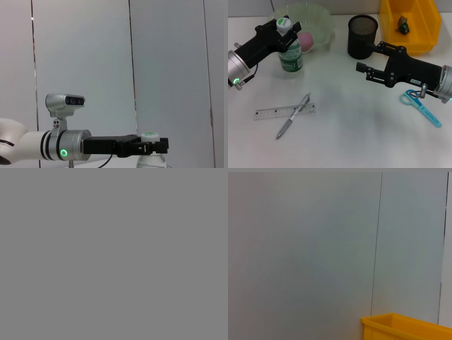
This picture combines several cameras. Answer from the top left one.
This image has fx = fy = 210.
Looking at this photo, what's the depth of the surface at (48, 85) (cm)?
The camera is 78.6 centimetres from the surface at (48, 85).

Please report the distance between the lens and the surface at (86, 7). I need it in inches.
Approximately 33.6 inches.

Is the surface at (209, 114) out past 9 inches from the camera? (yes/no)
yes

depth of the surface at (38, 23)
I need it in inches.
Maybe 30.7 inches.

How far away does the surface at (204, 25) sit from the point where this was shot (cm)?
The surface at (204, 25) sits about 56.6 centimetres away.

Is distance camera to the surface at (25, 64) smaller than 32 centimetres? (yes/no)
no

